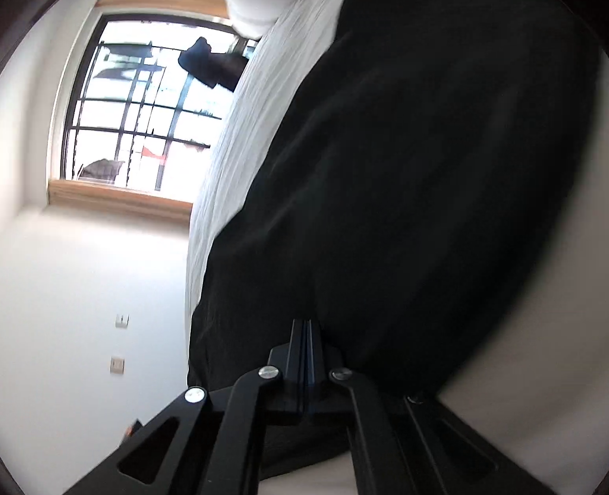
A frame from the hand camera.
Q: Distance of the spot at (503, 280) from the lens?
A: 6.0 cm.
Q: How far is it from the spot at (370, 306) over to the spot at (503, 280)?
A: 5.6 cm.
Q: Which is the more faraway one, the spot at (370, 306) or the spot at (136, 271)?
A: The spot at (136, 271).
Q: Which one's further back, the spot at (149, 372) or the spot at (500, 290)?
A: The spot at (149, 372).
Q: Which is nearer in depth, the spot at (128, 143) or the spot at (332, 251)?
A: The spot at (332, 251).
